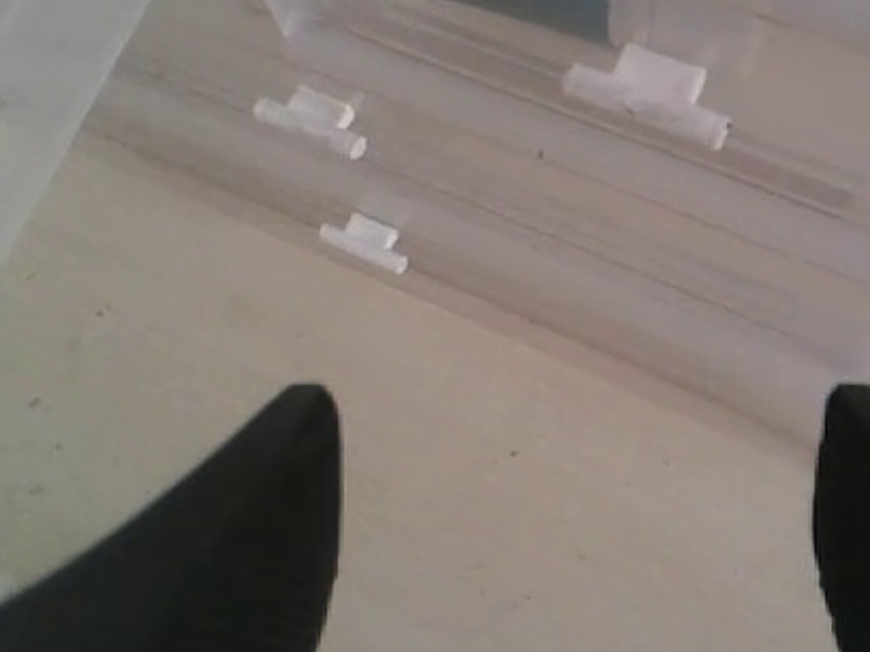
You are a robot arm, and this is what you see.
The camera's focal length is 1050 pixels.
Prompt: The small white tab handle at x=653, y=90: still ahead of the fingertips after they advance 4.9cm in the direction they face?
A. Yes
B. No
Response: A

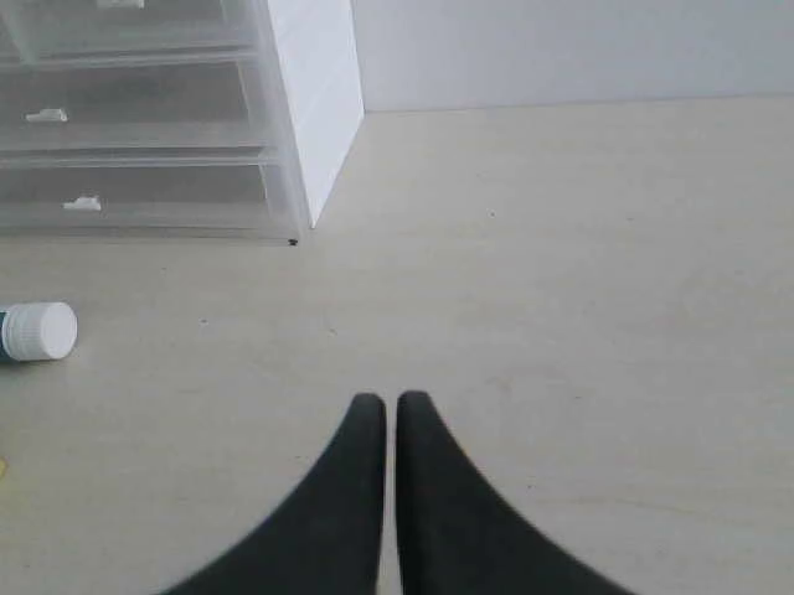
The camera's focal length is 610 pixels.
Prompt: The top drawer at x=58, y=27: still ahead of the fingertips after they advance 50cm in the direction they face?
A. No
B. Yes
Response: A

